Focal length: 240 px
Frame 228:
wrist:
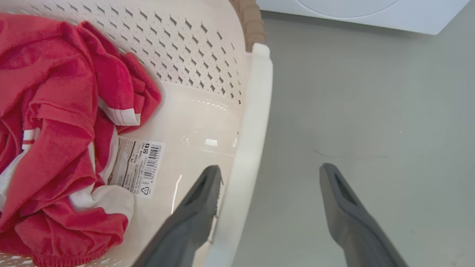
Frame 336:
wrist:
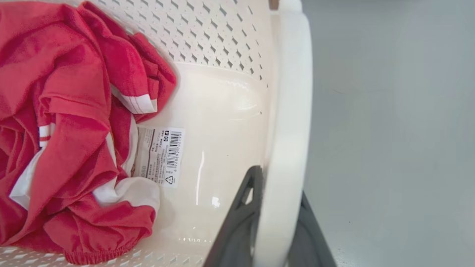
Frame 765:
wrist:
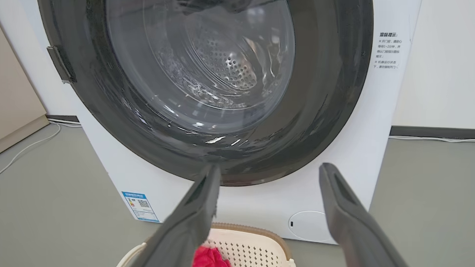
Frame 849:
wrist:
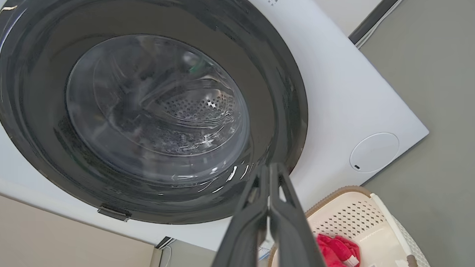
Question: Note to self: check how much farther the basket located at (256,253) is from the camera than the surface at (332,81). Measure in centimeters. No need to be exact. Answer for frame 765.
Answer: 19 centimeters

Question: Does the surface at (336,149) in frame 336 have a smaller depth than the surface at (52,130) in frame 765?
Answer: yes

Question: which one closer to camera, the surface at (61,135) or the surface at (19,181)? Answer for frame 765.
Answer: the surface at (19,181)

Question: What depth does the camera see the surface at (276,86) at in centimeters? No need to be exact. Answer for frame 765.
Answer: 38 centimeters

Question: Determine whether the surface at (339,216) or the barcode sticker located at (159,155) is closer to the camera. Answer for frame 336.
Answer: the surface at (339,216)

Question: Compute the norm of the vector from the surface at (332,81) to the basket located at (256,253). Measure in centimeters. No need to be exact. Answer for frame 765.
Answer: 38 centimeters

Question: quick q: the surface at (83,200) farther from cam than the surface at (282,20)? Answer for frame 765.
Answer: yes

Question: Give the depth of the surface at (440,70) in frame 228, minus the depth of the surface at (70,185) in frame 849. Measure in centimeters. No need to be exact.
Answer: -25 centimeters

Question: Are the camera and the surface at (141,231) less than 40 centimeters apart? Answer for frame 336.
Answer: yes

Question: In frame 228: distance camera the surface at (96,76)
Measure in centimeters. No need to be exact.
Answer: 22 centimeters

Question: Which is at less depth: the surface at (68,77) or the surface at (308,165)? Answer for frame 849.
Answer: the surface at (68,77)

